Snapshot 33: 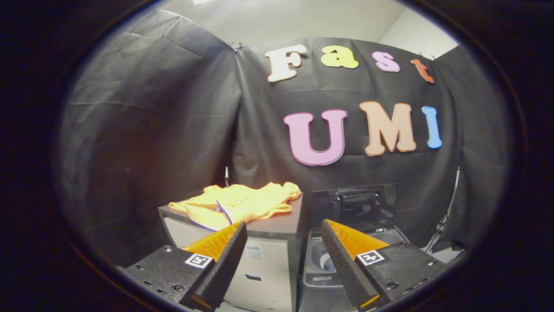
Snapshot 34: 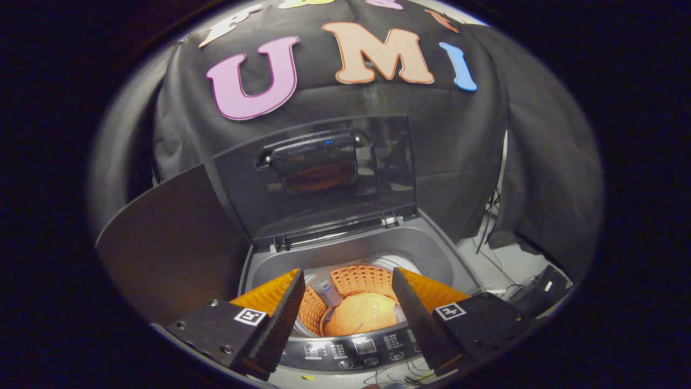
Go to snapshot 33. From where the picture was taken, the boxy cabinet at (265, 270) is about 263 mm away.
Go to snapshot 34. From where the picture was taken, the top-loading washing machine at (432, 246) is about 285 mm away.
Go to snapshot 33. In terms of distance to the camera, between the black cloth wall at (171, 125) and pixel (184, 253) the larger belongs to the black cloth wall at (171, 125).
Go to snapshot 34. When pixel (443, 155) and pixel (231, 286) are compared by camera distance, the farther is pixel (443, 155).
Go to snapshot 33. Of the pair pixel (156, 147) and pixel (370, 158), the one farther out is pixel (370, 158).
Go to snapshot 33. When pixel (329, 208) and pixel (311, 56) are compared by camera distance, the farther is pixel (311, 56).
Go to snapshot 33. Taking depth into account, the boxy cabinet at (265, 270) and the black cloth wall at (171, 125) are 631 mm apart.
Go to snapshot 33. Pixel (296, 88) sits 731 mm from the camera.
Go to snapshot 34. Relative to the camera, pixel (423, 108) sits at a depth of 448 mm.
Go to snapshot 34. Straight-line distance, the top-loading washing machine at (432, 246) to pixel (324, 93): 481 mm.
